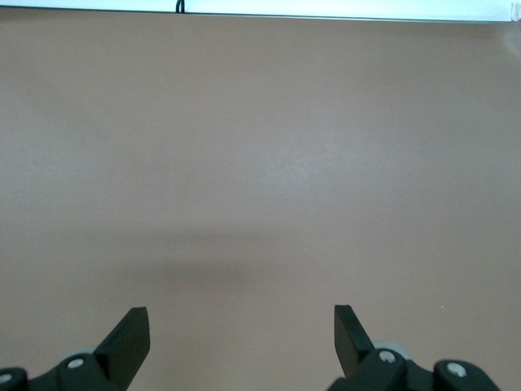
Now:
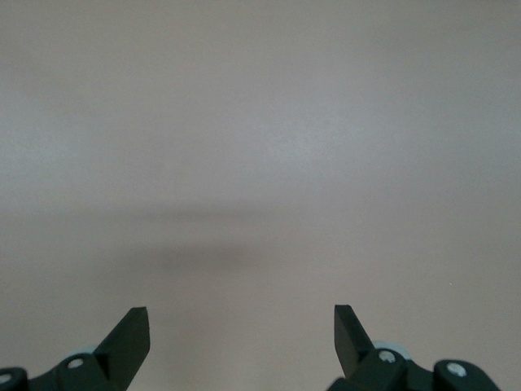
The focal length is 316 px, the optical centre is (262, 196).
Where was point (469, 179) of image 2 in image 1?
[457, 204]
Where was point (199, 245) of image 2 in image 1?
[199, 262]
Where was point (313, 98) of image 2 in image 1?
[309, 125]
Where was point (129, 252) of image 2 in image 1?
[132, 267]
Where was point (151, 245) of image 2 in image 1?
[153, 261]
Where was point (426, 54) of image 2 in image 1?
[414, 88]
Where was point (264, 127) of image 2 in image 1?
[263, 152]
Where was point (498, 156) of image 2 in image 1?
[484, 183]
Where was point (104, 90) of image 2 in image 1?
[116, 115]
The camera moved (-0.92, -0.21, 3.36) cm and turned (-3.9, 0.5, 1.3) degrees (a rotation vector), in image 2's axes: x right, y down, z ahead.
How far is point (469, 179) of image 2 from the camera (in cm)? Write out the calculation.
Same point in image 1: (457, 204)
Lens distortion: small
Corrected for the turn = (457, 204) rotated by (3.9, -0.5, -1.3) degrees = (453, 178)
Shift in x = 453 − 469 = -16 px
Pixels from centre = 453 − 262 = 191 px
Depth = (focal length × move right − pixels from centre × move ahead) / shift = (316 × (-0.92) − 191 × 3.36) / (-16) = (-290.72 − 641.76) / (-16) = -932.48 / (-16) = 58.3 cm
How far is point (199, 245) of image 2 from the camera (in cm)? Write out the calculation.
Same point in image 1: (199, 262)
Lens distortion: small
Corrected for the turn = (199, 262) rotated by (3.9, -0.5, -1.3) degrees = (198, 241)
Shift in y = 241 − 245 = -4 px, too small to triangulate
Depth by eye ≈ 61.2 cm
